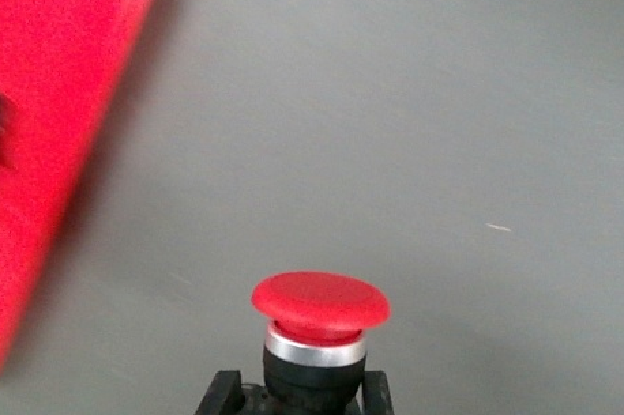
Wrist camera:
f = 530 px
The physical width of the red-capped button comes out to 3.8 cm.
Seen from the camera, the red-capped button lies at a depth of 13.9 cm.
